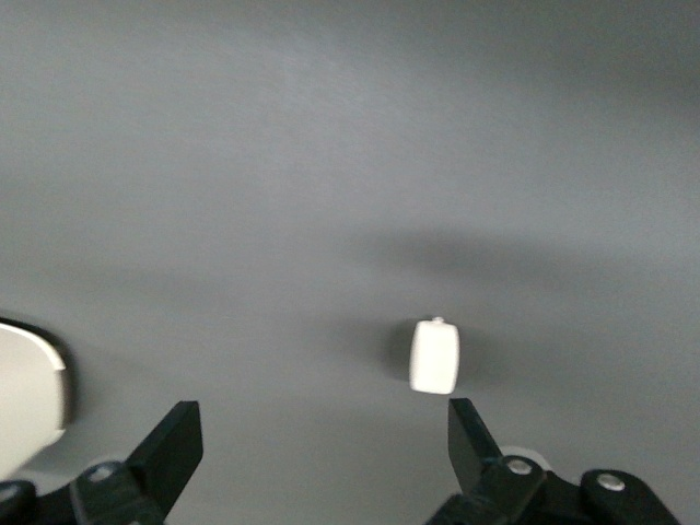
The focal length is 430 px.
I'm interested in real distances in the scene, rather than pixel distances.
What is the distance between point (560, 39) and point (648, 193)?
141 millimetres

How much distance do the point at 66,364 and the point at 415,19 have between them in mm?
461

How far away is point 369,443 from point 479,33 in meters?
0.378

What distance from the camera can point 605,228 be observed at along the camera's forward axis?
1.148 feet

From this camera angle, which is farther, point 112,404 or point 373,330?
point 112,404

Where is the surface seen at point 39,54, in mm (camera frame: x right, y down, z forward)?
(-267, -181, 358)

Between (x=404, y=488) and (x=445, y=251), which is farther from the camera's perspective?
(x=404, y=488)

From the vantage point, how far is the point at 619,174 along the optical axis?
1.112ft

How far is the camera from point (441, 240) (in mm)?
365

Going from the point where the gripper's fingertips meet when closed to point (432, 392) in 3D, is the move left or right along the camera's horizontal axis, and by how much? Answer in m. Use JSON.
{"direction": "right", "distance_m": 0.079}

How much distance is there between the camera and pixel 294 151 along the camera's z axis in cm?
35.8

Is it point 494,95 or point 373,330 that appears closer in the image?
point 494,95

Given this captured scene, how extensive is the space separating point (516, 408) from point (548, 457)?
0.063m

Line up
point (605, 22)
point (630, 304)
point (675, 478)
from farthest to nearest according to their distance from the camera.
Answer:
point (675, 478) > point (630, 304) > point (605, 22)

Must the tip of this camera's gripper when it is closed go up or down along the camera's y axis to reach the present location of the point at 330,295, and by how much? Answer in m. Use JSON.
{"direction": "up", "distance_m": 0.036}

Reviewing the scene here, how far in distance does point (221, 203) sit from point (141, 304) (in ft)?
0.428

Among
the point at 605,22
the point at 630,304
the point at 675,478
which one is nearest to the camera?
the point at 605,22

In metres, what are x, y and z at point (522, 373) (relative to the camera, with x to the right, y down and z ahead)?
(0.155, 0.098, 0.389)

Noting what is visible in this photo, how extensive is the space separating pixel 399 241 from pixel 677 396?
0.289 meters

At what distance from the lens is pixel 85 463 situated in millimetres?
459

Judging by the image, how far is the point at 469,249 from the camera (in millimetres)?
365

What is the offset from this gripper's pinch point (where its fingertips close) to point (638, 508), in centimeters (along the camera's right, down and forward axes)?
(7.1, -1.1, -7.5)

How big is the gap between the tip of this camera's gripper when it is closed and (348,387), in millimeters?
250

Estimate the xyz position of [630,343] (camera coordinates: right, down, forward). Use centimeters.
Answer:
(24.5, 6.8, 37.2)

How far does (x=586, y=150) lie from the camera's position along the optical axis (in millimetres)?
337

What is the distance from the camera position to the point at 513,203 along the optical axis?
1.156ft

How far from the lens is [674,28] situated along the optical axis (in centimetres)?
31.1
